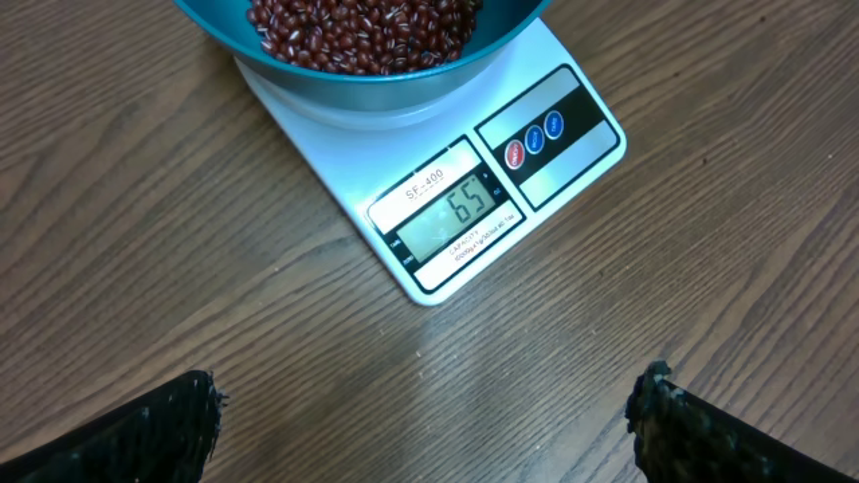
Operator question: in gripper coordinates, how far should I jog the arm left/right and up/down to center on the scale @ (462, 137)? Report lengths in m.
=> 0.016 metres right and 0.021 metres up
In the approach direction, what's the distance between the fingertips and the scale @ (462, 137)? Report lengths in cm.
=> 15.9 centimetres
